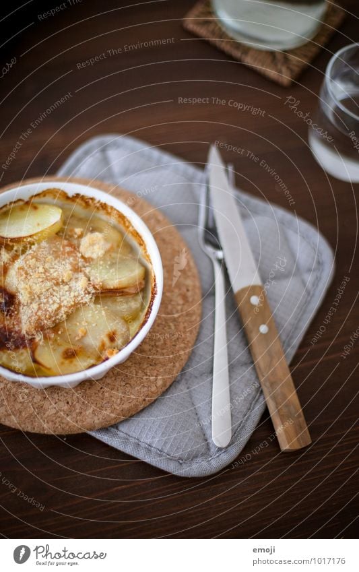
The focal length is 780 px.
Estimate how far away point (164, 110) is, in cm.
58.4
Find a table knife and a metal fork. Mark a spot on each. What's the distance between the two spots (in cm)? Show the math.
Table knife: at (256, 312), depth: about 50.7 cm
Metal fork: at (220, 321), depth: about 50.8 cm
Difference across the image: about 2.4 cm
Depth difference = 50.8 - 50.7 = 0.1 cm
Distance = sqrt(difference across the image^2 + depth difference^2) = sqrt(2.4^2 + 0.1^2) = 2.4 cm
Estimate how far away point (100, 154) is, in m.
0.554
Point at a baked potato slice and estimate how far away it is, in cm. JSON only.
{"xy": [95, 330], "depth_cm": 46.4}
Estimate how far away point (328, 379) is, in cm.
51.6
